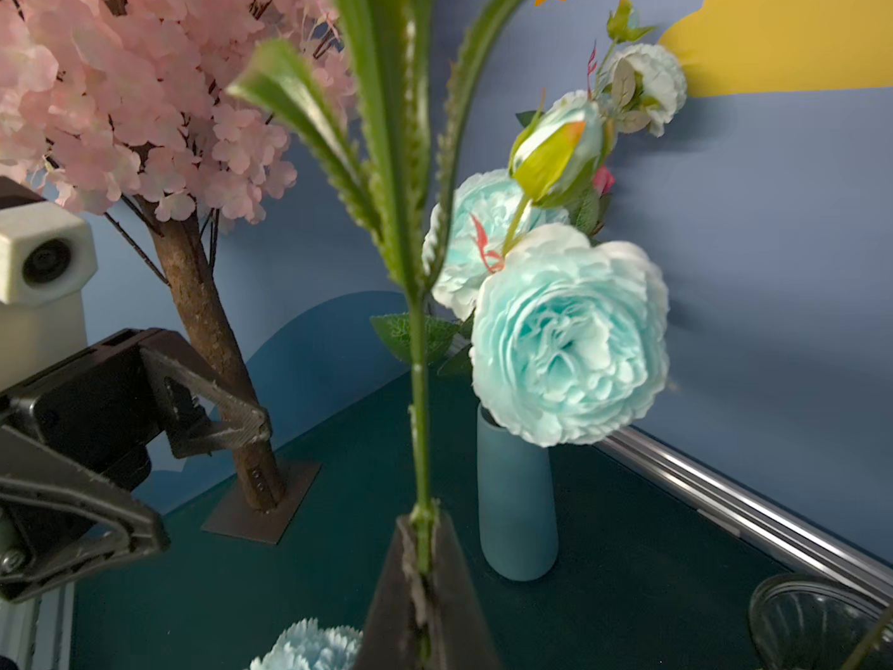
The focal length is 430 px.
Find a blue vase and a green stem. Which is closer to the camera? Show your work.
Blue vase: at (517, 517), depth ≈ 47.8 cm
Green stem: at (509, 242), depth ≈ 17.4 cm
Depths: 17.4 < 47.8
Answer: green stem
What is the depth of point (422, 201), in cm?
7.7
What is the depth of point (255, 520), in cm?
69.2
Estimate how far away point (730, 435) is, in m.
0.495
